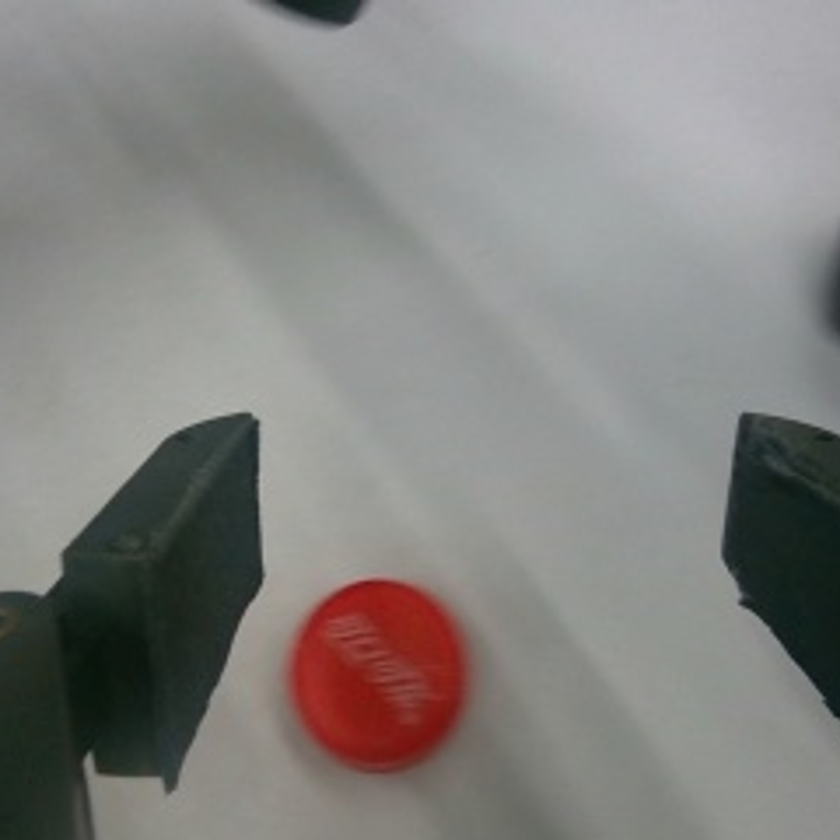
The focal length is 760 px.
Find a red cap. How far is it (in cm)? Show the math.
Location: (379, 673)
Edges: (379, 582), (379, 768)
Apparent size = 768 - 582 = 186 px
True size ≈ 3.0 cm
Depth = focal length · true size / apparent size = 760 · 3.0 / 186 = 12.3 cm
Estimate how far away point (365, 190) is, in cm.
18.9
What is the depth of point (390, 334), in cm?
16.8
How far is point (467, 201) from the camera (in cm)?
18.7
